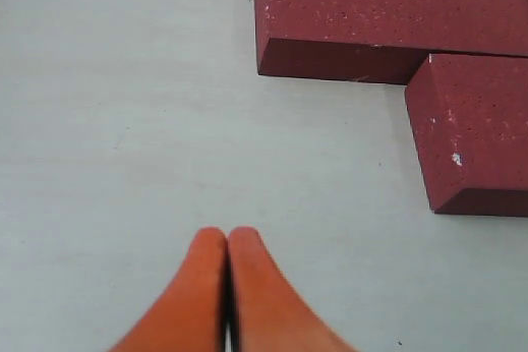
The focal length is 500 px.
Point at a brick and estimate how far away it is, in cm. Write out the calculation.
Position in the image: (477, 108)
Edge pixels: (476, 56), (476, 214)
Size in the image = 214 - 56 = 158 px
Physical size: about 12.5 cm
Depth = focal length * physical size / size in the image = 500 * 12.5 / 158 = 39.6 cm
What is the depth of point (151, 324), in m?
0.08
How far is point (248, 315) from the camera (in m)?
0.08
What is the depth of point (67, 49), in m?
0.42
